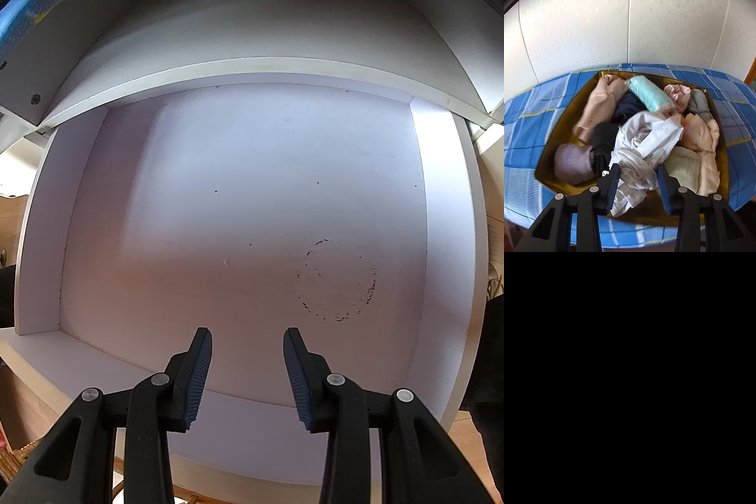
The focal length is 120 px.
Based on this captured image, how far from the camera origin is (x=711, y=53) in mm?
372

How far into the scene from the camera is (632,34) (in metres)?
0.33

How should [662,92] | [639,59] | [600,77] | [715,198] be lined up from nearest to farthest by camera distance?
[715,198]
[662,92]
[600,77]
[639,59]

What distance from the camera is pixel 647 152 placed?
0.12 meters

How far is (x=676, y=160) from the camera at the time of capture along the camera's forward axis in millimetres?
130

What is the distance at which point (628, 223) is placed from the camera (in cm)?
13.3

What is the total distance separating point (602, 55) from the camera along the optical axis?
1.246 feet

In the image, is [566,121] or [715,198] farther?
[566,121]

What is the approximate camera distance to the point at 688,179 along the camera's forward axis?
4.54 inches

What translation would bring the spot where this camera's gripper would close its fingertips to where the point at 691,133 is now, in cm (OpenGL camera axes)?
(8.0, 3.4, -2.7)

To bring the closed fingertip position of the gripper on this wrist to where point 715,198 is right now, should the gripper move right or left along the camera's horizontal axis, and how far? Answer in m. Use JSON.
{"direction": "right", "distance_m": 0.049}

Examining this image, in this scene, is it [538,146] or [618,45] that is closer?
[538,146]

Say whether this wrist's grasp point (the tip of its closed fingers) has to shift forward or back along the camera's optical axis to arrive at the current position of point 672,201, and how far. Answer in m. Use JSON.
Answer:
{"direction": "back", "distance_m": 0.064}

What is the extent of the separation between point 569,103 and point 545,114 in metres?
0.13

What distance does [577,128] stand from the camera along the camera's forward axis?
0.18 meters

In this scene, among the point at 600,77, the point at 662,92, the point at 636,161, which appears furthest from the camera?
the point at 600,77

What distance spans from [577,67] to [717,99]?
515 mm

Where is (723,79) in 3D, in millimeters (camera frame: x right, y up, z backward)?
(424, 229, -395)

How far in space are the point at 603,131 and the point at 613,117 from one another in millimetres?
42

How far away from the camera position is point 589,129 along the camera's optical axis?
0.18m

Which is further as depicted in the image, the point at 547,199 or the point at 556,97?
the point at 556,97

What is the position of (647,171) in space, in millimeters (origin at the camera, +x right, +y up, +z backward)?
(17, -45, -112)

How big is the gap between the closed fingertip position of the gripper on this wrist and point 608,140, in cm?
5.9

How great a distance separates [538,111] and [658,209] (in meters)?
0.38

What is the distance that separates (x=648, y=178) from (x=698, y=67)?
535 mm

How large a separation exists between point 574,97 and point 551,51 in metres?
0.31

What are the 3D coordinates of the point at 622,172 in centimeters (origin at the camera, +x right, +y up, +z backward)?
(-0.8, -4.6, -11.2)
